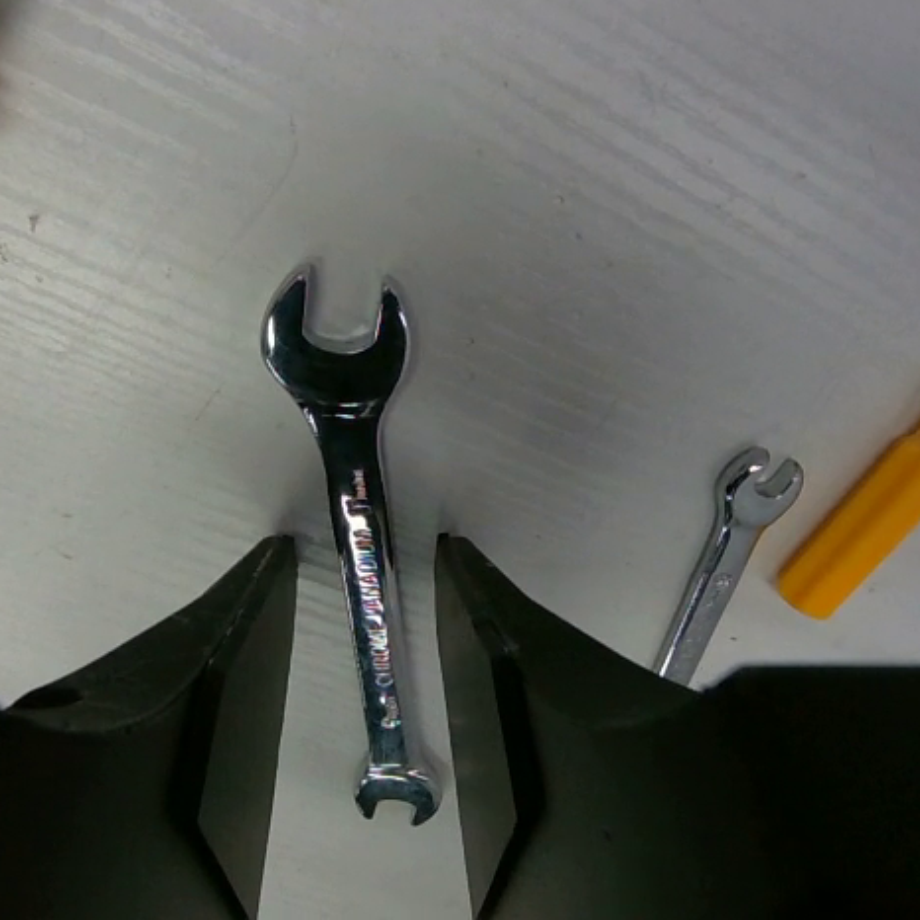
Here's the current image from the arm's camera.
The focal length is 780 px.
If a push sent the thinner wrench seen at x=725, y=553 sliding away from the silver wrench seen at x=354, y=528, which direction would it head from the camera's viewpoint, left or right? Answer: right
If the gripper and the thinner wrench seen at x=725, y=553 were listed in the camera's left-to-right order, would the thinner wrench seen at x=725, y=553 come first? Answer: no
